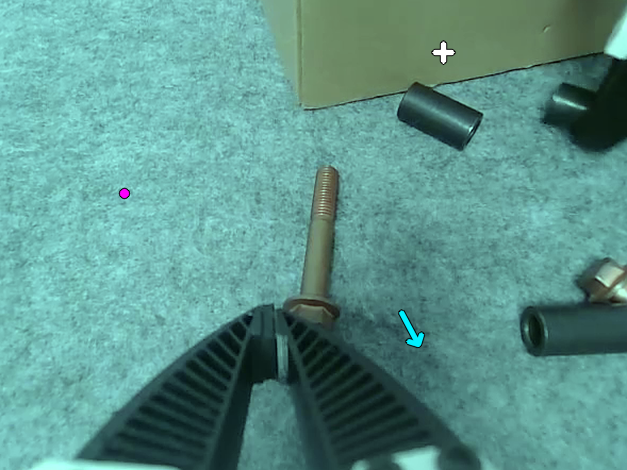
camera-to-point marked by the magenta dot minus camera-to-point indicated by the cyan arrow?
3 cm
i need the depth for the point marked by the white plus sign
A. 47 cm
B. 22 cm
B
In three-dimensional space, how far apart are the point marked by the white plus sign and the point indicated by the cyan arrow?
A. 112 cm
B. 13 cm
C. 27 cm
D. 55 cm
B
